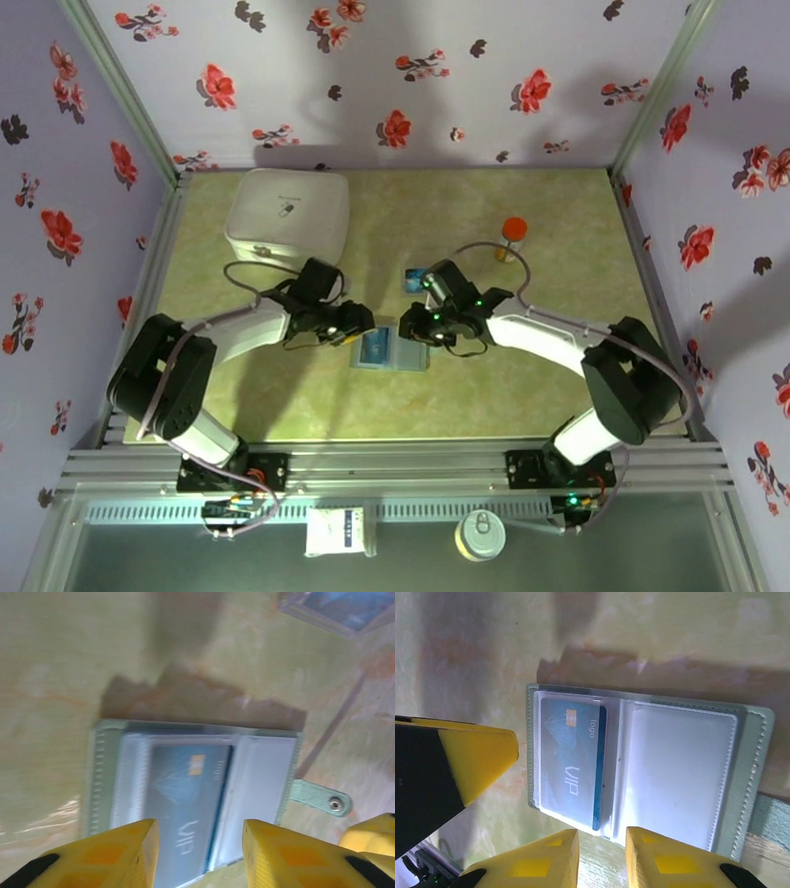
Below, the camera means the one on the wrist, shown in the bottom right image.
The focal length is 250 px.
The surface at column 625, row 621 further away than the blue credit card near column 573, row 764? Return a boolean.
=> false
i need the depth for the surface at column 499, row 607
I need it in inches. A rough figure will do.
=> I'd estimate 8 in.
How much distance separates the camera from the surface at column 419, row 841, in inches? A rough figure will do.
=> Looks like 4 in.
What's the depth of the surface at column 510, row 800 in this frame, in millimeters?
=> I'd say 248 mm.
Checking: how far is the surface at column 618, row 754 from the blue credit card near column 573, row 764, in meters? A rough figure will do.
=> I get 0.03 m.
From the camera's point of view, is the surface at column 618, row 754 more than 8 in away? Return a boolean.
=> false
